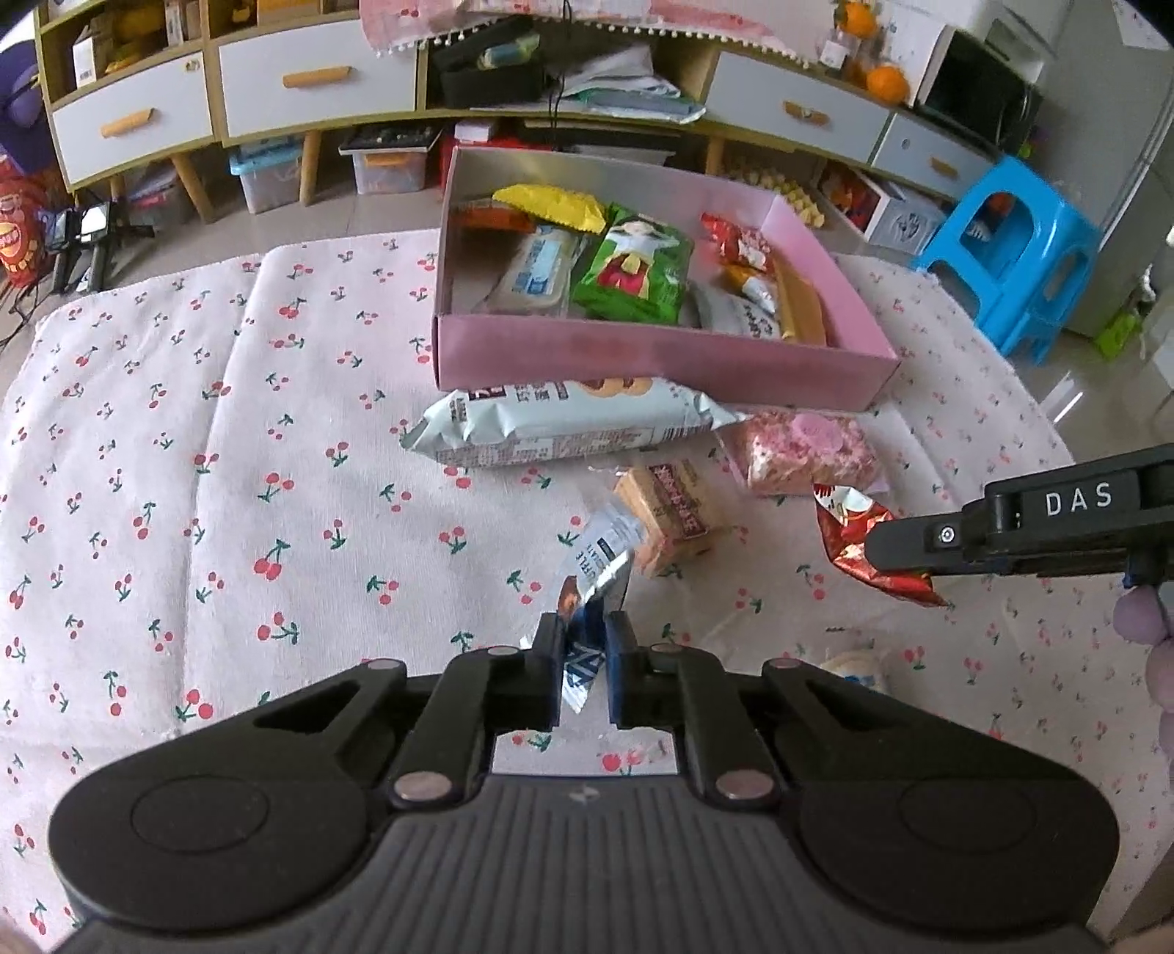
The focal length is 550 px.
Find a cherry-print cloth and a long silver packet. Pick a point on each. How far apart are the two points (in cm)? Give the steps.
Cherry-print cloth: at (221, 528), depth: about 19.0 cm
Long silver packet: at (556, 419), depth: about 21.0 cm
Difference in the image plane: about 14.5 cm
Depth difference = 21.0 - 19.0 = 2.0 cm
Total distance = sqrt(difference in the image plane^2 + depth difference^2) = sqrt(14.5^2 + 2.0^2) = 14.6 cm
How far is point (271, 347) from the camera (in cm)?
24.5
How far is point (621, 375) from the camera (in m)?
0.25
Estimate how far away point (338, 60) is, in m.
0.62
